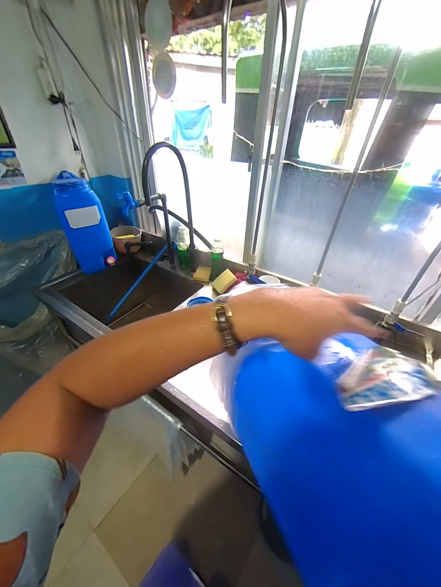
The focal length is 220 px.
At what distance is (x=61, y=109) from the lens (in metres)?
0.95

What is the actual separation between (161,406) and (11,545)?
84.0cm

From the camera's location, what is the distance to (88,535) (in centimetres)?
100.6

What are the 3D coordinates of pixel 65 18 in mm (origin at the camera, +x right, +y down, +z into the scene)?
(-598, -1061, 866)

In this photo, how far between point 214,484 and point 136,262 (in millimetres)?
1267

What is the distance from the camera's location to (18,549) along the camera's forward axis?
0.439 feet

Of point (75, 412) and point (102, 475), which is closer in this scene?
point (75, 412)

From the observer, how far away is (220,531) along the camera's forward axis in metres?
1.06

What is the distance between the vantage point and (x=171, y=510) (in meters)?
1.04

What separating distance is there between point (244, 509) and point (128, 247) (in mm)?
1436

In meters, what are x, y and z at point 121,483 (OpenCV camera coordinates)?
(-0.495, 0.957, 1.128)

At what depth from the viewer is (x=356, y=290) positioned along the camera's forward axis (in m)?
0.88

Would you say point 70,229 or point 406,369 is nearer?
point 406,369

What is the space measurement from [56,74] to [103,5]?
31.1cm

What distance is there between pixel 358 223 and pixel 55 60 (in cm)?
136.3

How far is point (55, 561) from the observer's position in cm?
96.7

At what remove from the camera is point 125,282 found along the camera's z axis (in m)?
1.29

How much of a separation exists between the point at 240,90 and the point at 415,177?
5.432ft

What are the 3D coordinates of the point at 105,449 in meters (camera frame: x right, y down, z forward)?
(-0.585, 0.794, 1.144)

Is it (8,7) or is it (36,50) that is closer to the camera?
(8,7)

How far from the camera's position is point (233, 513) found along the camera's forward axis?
108.8 cm

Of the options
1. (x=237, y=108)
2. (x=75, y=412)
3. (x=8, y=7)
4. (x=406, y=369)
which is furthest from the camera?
(x=237, y=108)

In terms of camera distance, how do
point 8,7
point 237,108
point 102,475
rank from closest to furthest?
point 8,7
point 102,475
point 237,108
